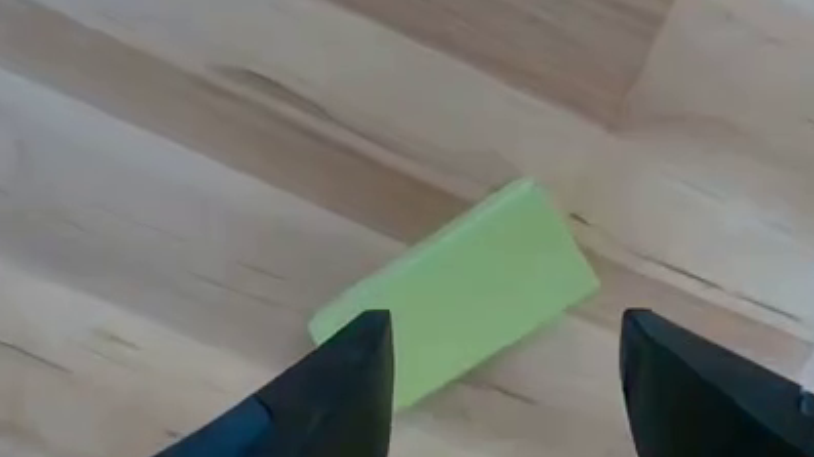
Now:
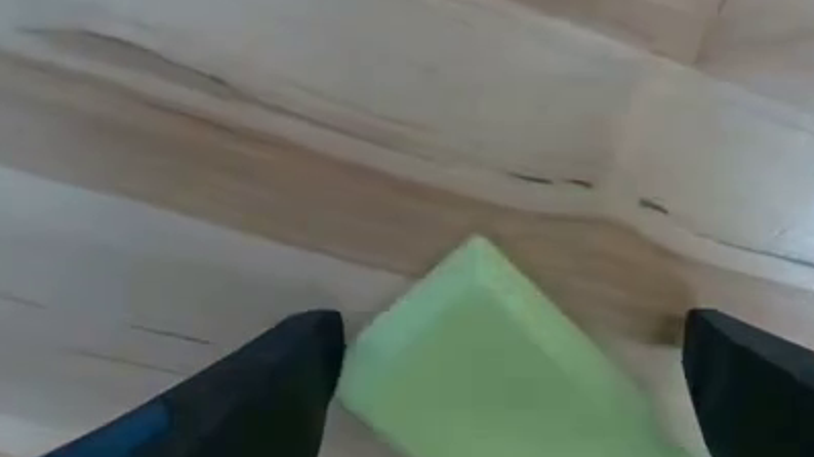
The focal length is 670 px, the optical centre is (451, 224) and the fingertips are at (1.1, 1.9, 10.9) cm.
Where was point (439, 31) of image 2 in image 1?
[454, 93]
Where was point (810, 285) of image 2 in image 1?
[686, 288]
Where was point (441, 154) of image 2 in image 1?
[447, 168]
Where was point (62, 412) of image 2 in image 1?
[179, 319]
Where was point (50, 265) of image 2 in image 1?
[196, 214]
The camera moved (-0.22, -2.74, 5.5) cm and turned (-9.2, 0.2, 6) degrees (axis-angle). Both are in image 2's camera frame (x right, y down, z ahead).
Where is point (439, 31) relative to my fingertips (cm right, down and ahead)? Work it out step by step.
In image 1: (454, 93)
Lens distortion: small
Without the rotation = (454, 93) rotated by (9.2, -0.2, -6) degrees = (432, -23)
Disparity in y = -23 - 31 = -54 px
Pixels from centre = -23 - 224 = -247 px
Depth = (focal length × move down - pixels from centre × move ahead) / disparity = (670 × (-2.74) - (-247) × 5.5) / (-54) = (-1835.8 - (-1358.5)) / (-54) = -477.3 / (-54) = 8.8 cm
Right of the camera = (x - centre x) × depth / focal length = (439 - 451) × 8.8 / 670 = -0.2 cm
Down from the camera = (y - centre y) × depth / focal length = (31 - 224) × 8.8 / 670 = -2.5 cm
Offset = (right, down, depth) - fingertips = (-0.2, -2.5, 8.8) - (1.1, 1.9, 10.9) = (-1.3, -4.4, -2.1) cm
Between the fingers? no
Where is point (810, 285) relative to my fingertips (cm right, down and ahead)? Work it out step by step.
In image 1: (686, 288)
Lens distortion: small
Without the rotation = (686, 288) rotated by (9.2, -0.2, -6) degrees = (683, 156)
Disparity in y = 156 - 285 = -129 px
Pixels from centre = 156 - 224 = -68 px
Depth = (focal length × move down - pixels from centre × move ahead) / disparity = (670 × (-2.74) - (-68) × 5.5) / (-129) = (-1835.8 - (-374)) / (-129) = -1461.8 / (-129) = 11.3 cm
Right of the camera = (x - centre x) × depth / focal length = (810 - 451) × 11.3 / 670 = 6.1 cm
Down from the camera = (y - centre y) × depth / focal length = (285 - 224) × 11.3 / 670 = 1.0 cm
Offset = (right, down, depth) - fingertips = (6.1, 1.0, 11.3) - (1.1, 1.9, 10.9) = (5.0, -0.9, 0.4) cm
Between the fingers? no
